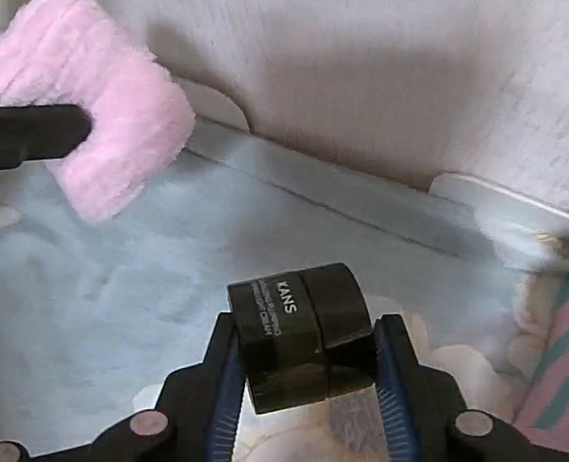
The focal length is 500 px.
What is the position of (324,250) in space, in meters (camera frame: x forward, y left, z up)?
(0.338, -0.027, -0.013)

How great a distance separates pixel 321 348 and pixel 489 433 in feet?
0.169

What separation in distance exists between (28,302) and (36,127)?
167mm

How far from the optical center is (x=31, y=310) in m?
0.299

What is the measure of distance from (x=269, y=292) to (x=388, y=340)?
0.112 ft

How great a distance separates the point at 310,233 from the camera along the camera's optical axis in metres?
0.342

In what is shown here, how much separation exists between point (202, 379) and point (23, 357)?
251 millimetres

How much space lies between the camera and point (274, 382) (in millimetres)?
121

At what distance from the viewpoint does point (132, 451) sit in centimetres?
7.2

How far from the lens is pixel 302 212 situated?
0.348 m

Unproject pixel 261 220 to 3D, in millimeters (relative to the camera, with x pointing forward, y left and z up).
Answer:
(346, 16, 7)

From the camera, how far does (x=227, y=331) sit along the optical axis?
0.379 feet

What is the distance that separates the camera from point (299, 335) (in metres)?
0.115

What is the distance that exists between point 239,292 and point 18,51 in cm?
15.0

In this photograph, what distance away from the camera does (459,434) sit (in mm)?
72

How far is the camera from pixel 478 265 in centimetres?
32.0

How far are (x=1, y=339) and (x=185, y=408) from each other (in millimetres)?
269

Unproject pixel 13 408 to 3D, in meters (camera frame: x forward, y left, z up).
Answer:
(0.266, 0.175, -0.117)
